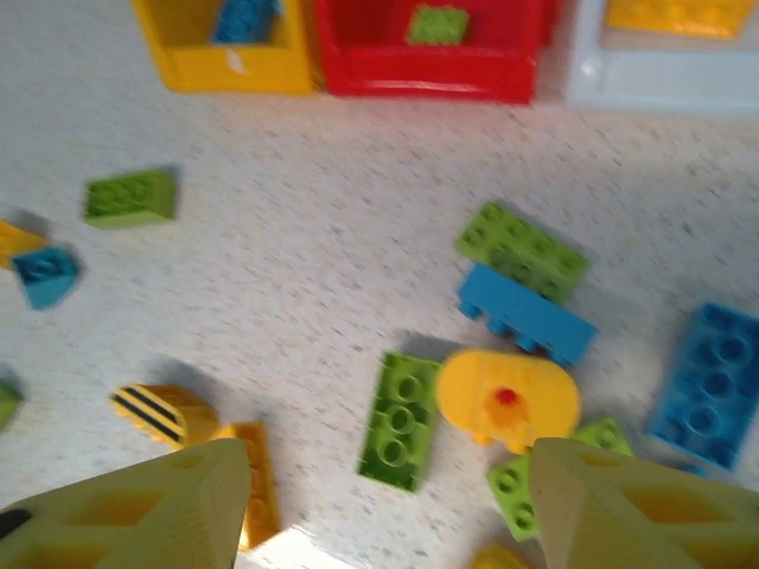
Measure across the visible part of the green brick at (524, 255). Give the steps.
Real size ≈ 6.3 cm
Edges: (469, 223), (575, 284)
Size in the image = √((575 - 469)² + (284 - 223)²) = 122 px
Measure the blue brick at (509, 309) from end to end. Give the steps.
Real size ≈ 6.2 cm
Edges: (462, 284), (585, 351)
Size in the image = √((585 - 462)² + (351 - 284)²) = 140 px
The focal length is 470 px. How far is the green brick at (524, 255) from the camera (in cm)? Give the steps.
Depth = focal length × real size / size in the image = 470 × 6.3 / 122 = 24.3 cm
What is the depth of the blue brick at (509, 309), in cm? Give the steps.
Depth = focal length × real size / size in the image = 470 × 6.2 / 140 = 20.8 cm
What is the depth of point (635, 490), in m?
0.069
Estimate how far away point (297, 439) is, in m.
0.267
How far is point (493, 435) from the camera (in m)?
0.206
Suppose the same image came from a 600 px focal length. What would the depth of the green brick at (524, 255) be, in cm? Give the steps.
Depth = focal length × real size / size in the image = 600 × 6.3 / 122 = 31.0 cm
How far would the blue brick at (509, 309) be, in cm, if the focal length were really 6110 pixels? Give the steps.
Depth = focal length × real size / size in the image = 6110 × 6.2 / 140 = 270.6 cm
